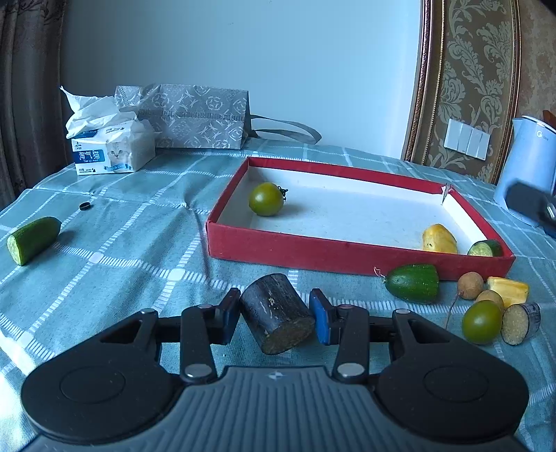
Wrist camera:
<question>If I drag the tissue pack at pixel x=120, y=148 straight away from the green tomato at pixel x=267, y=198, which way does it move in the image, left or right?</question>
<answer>Left</answer>
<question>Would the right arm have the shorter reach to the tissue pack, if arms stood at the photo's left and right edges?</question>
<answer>No</answer>
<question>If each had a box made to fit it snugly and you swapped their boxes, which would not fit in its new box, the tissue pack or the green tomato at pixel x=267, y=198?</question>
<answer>The tissue pack</answer>
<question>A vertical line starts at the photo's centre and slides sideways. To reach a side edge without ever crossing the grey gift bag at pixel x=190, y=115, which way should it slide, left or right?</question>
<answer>Right</answer>
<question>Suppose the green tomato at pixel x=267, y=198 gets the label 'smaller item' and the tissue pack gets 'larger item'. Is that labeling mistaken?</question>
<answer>No</answer>
